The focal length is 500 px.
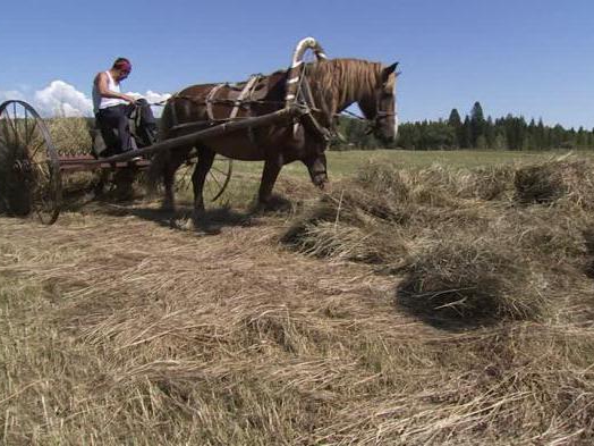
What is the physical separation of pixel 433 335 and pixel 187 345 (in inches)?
56.1

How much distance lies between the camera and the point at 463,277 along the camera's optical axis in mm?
3118

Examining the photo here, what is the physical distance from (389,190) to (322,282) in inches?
69.0

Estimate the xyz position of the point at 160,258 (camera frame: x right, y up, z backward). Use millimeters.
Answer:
(-1271, -328, -4809)

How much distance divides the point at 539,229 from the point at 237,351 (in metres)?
2.69

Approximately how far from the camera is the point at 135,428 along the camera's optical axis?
2272 mm

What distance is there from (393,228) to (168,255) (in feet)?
7.10

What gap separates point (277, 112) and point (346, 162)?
14.5 m

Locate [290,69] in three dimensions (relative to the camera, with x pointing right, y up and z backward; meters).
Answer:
(-0.07, 1.79, -5.90)

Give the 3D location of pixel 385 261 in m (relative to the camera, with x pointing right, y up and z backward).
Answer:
(0.76, -0.33, -4.24)

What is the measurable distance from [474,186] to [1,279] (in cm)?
483

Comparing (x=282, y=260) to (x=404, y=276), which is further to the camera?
(x=282, y=260)

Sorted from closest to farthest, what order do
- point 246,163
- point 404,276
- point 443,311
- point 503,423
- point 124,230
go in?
point 503,423, point 443,311, point 404,276, point 124,230, point 246,163

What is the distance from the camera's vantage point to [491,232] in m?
3.95

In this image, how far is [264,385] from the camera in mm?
2427

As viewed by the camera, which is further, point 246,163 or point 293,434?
point 246,163

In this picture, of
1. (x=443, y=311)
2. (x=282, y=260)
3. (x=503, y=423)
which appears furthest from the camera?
(x=282, y=260)

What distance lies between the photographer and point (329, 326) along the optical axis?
10.0 ft

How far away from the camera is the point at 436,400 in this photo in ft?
7.42

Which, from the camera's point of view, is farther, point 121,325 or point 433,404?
point 121,325

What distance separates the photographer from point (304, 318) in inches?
124

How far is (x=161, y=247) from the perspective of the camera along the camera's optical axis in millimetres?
5338

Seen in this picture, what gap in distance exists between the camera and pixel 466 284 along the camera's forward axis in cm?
309
